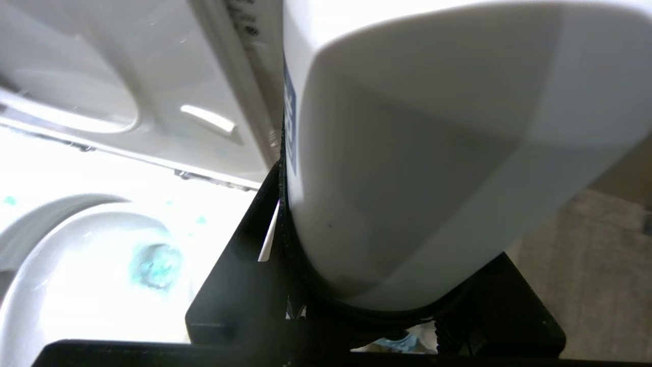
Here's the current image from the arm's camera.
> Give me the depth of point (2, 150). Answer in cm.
approx. 43.8 cm
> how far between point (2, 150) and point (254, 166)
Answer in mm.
approx. 380 mm
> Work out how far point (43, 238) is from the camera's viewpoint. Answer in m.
approx. 0.465 m
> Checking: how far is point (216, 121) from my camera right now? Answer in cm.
approx. 26.6 cm
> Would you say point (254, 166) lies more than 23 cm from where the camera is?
yes
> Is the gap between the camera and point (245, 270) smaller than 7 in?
yes
